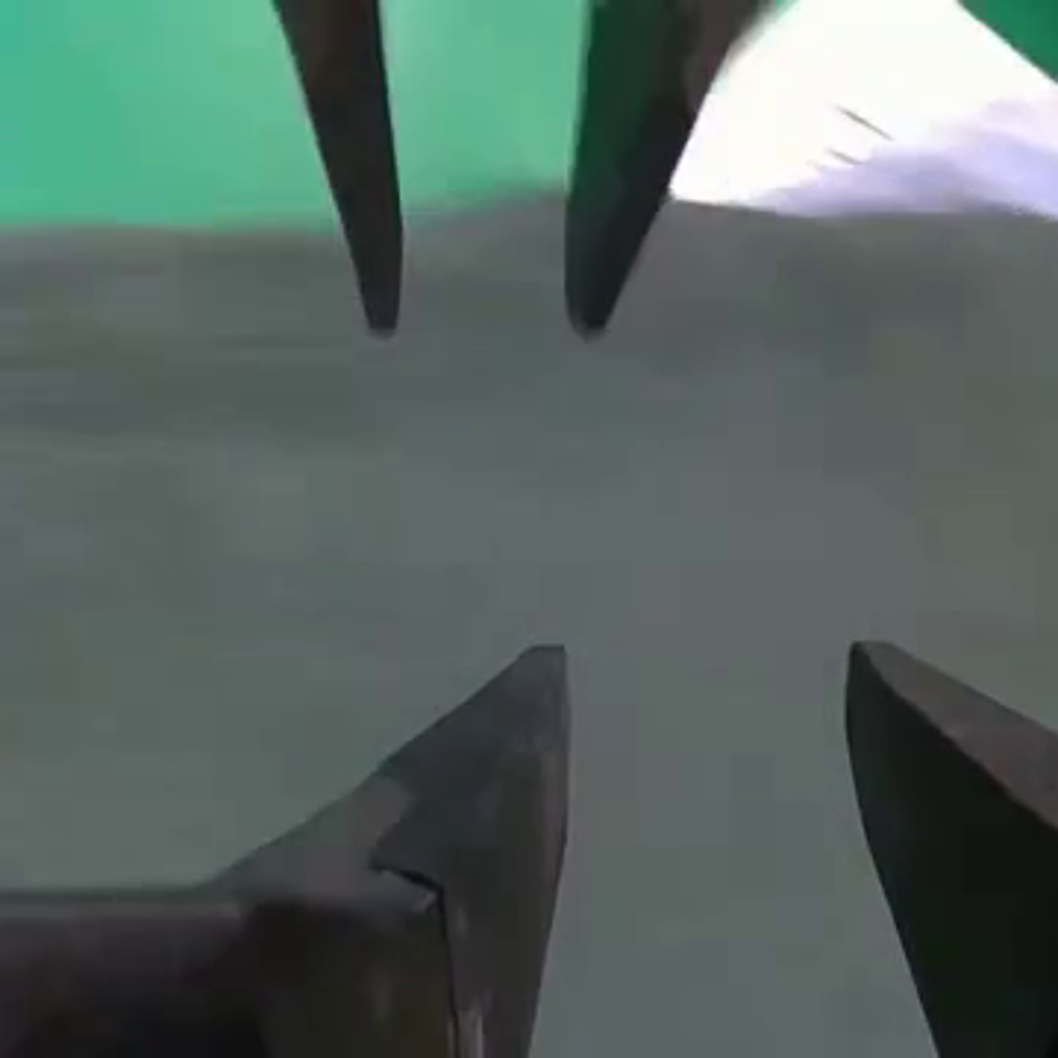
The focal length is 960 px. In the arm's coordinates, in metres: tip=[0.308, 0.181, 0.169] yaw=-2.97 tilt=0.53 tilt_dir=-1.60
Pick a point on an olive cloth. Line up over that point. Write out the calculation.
Olive cloth: at (174, 527)
Where the gripper would land: (606, 690)
Offset right in the picture ~ -0.116 m
Offset up in the picture ~ 0.043 m
Picture right, in the arm's axes = (cos(yaw), sin(yaw)) = (cos(-2.97), sin(-2.97)) = (-0.985, -0.171)
Picture up, in the arm's axes = (-sin(yaw), cos(yaw)) = (0.171, -0.985)
Move = offset right * picture right + offset up * picture up = -0.116 * (-0.985, -0.171) + 0.043 * (0.171, -0.985) = (0.122, -0.023) m
New position = tip + move = (0.308, 0.181) + (0.122, -0.023) = (0.430, 0.158) m
Length of the move = sqrt(0.122**2 + (-0.023)**2) = 0.124 m
Lined up already (within 0.02 m)? 0.124 >= 0.02, so no
